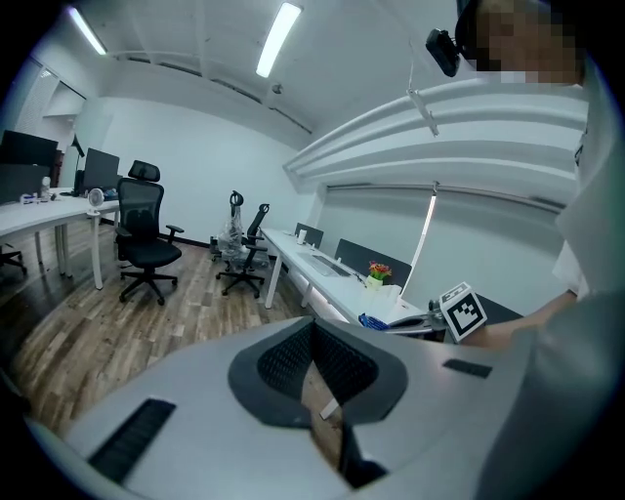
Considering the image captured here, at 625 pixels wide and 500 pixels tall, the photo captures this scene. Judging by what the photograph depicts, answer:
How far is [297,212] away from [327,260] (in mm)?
1801

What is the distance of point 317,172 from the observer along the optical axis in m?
2.489

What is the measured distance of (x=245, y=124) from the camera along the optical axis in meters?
2.221

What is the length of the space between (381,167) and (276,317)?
198.2 cm

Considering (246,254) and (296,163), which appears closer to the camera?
(246,254)

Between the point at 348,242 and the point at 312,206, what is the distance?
50.55 inches

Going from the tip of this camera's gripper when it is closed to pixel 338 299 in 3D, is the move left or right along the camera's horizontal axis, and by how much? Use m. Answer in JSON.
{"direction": "right", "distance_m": 0.119}

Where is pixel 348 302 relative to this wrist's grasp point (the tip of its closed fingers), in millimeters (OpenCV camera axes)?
(165, 211, 565)

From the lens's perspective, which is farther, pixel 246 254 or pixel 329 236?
pixel 329 236

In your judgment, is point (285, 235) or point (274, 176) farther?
point (274, 176)

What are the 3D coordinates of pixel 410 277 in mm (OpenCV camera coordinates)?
(875, 272, 1158)

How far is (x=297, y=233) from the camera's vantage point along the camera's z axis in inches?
95.40

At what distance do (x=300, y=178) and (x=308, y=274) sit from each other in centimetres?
274.3

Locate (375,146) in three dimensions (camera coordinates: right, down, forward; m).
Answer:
(0.689, -1.090, 1.355)

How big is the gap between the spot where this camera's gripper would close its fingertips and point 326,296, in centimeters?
68.6

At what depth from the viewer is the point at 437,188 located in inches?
40.86

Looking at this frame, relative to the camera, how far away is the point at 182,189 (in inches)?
79.58

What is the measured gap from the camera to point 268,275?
7.861 ft

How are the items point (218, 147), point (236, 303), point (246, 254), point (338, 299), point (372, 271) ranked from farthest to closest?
point (218, 147) → point (246, 254) → point (236, 303) → point (372, 271) → point (338, 299)

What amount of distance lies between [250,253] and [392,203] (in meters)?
1.621

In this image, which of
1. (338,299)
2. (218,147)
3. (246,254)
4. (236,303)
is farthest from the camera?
(218,147)

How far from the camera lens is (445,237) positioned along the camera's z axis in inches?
37.81

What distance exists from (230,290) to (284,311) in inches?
27.74

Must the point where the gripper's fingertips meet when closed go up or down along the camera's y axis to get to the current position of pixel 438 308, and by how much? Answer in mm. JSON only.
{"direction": "down", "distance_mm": 65}

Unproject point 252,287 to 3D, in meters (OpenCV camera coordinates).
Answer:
(-0.735, 0.500, 1.723)

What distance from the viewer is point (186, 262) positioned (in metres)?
1.767

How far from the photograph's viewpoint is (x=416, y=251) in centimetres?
116.2
